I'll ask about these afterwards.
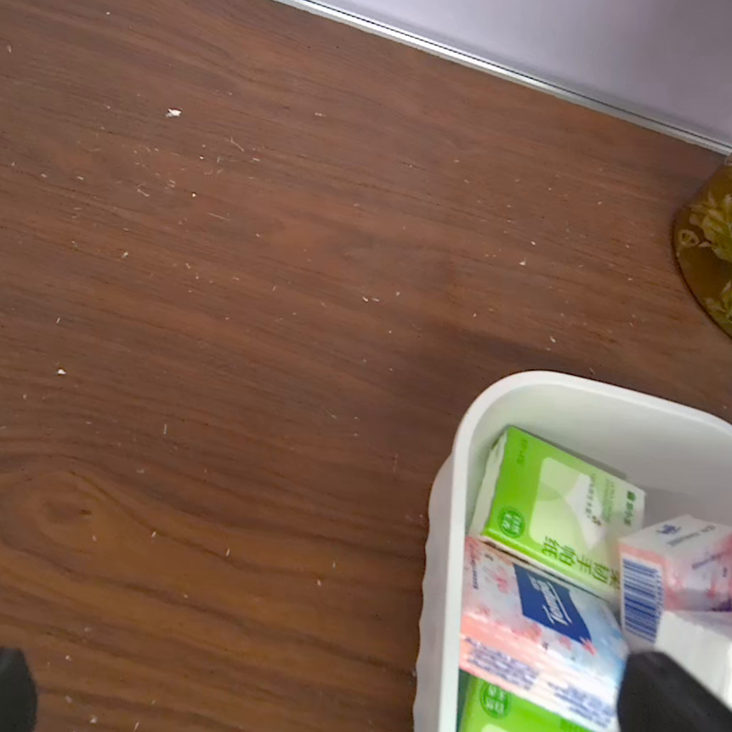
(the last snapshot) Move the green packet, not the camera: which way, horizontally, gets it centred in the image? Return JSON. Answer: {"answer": "left"}
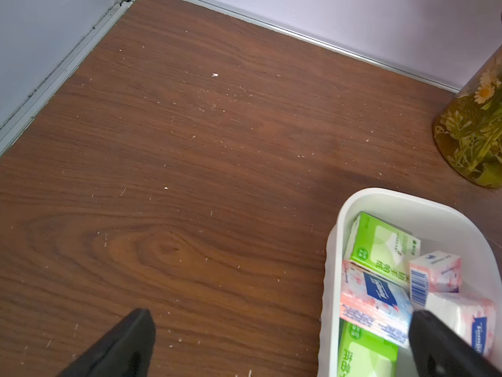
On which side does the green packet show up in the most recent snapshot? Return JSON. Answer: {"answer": "right"}
